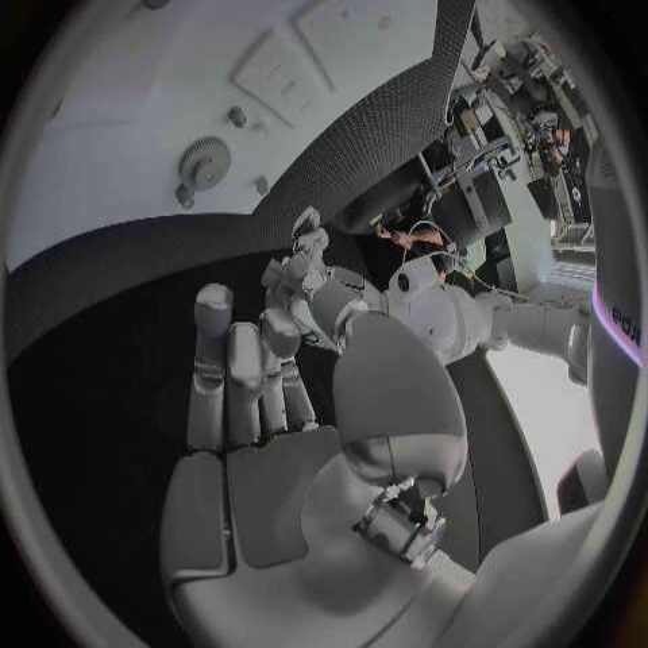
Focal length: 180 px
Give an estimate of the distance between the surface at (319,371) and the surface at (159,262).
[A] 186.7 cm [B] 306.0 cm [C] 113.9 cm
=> [C]
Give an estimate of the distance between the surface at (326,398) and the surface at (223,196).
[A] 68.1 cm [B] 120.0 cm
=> [B]
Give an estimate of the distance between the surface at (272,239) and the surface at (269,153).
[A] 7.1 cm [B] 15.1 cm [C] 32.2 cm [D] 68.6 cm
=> [C]
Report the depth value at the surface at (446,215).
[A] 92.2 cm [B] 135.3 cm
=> [A]
